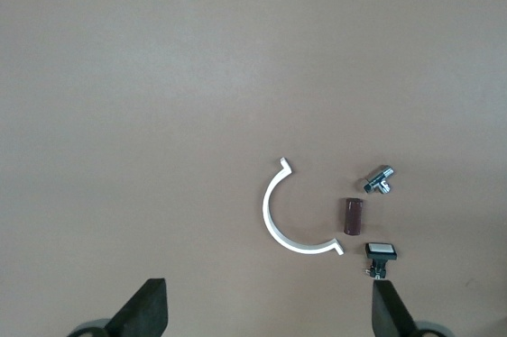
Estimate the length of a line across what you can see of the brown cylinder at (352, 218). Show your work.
Physical size ≈ 6.3 cm
Edge pixels: (352, 234), (354, 198)
Size in the image = sqrt((354 - 352)^2 + (234 - 198)^2) = 36 px
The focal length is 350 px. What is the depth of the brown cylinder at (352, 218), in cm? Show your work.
Depth = focal length * physical size / size in the image = 350 * 6.3 / 36 = 61.2 cm
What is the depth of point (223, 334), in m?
0.682
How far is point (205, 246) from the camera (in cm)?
65.2
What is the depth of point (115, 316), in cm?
11.9
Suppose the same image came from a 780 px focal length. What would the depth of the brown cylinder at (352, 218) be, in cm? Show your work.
Depth = focal length * physical size / size in the image = 780 * 6.3 / 36 = 136.5 cm
